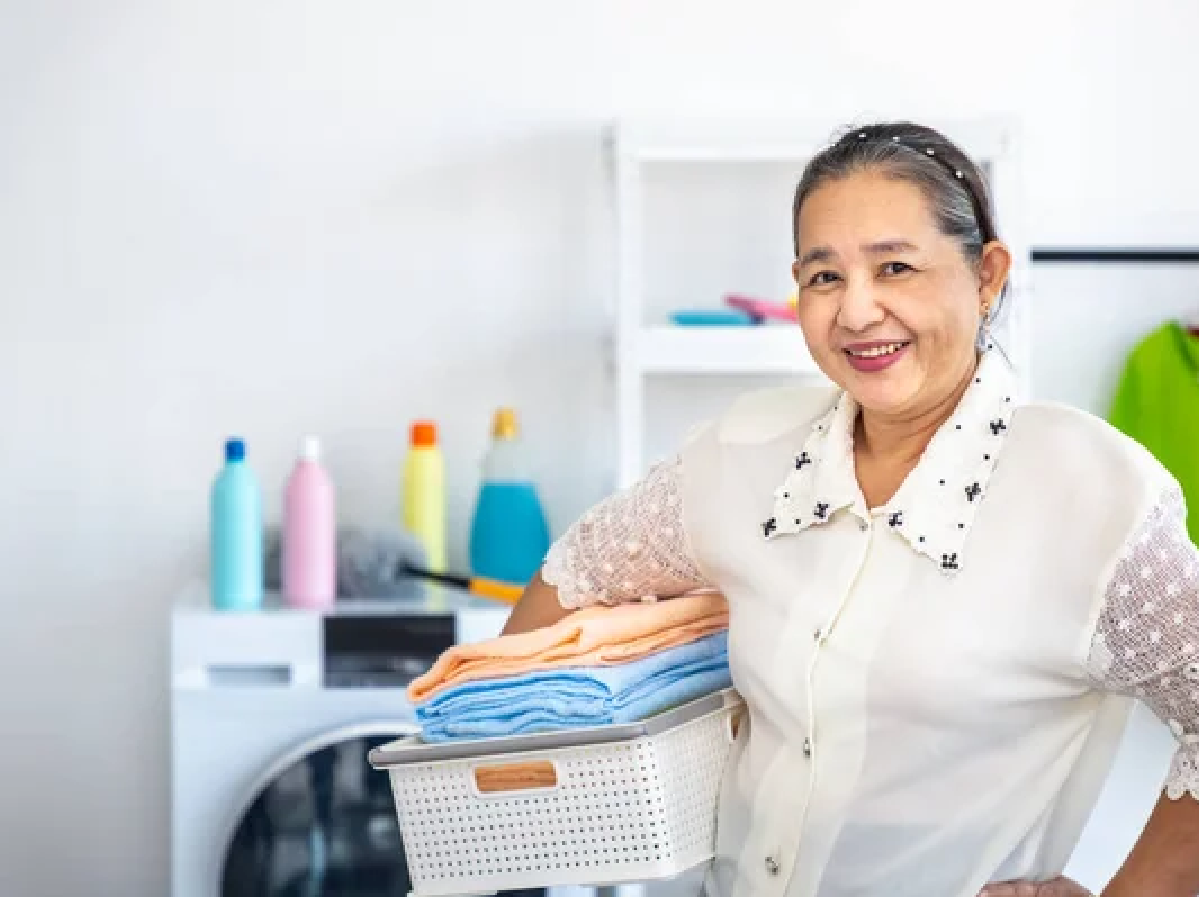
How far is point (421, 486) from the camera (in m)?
3.207
